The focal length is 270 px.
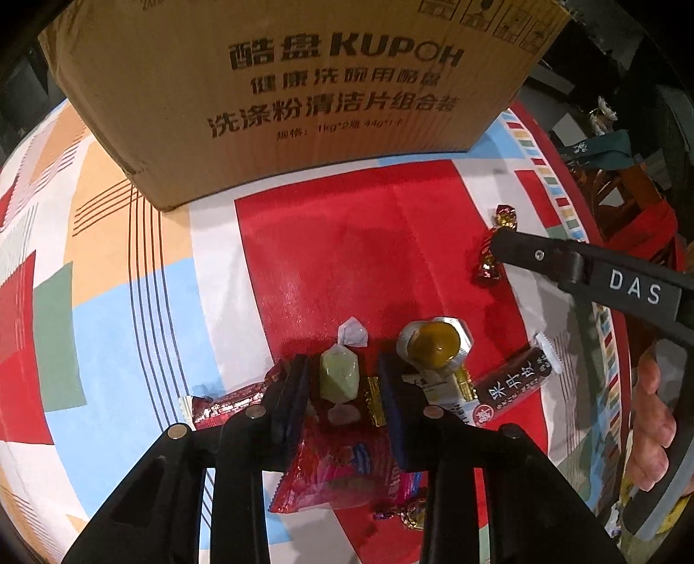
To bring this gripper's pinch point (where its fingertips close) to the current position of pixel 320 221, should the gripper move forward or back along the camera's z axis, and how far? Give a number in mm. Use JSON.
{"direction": "forward", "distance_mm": 20}

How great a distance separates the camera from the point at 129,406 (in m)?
0.111

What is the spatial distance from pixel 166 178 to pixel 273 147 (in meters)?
0.061

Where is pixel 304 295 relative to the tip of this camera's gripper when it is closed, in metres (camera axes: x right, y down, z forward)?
(-0.020, -0.035, 0.009)

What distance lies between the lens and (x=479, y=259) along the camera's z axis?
15.6cm

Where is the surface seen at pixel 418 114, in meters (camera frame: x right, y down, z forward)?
(0.043, -0.105, 0.124)

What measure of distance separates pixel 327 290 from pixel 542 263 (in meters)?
0.112

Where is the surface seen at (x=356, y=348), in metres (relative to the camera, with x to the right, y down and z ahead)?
(0.007, 0.028, 0.137)

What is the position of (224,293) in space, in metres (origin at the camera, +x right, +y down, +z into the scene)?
(-0.065, -0.001, 0.134)

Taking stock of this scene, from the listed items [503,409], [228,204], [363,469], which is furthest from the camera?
[228,204]

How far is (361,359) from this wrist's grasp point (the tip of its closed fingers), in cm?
1.1

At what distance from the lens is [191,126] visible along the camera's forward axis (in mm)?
86

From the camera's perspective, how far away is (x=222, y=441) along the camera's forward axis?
5.8cm

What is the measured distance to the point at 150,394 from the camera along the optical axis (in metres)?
0.116

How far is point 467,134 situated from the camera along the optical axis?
15.3 centimetres

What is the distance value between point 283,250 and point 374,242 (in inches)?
2.05

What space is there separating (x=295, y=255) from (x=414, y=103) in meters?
0.109

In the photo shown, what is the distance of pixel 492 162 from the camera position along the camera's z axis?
18.5 centimetres

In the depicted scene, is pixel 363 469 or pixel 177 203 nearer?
pixel 363 469

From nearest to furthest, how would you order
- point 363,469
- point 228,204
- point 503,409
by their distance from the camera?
point 363,469
point 503,409
point 228,204

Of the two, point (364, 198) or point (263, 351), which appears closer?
point (263, 351)

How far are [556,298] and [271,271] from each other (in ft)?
0.693

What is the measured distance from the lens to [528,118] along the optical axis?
21.4cm

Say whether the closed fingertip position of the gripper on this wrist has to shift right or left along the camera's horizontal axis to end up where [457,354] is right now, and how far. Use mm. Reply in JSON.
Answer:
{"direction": "right", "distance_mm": 63}

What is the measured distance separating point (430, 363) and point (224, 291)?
116 millimetres

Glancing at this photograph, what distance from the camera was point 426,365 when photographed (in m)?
0.129
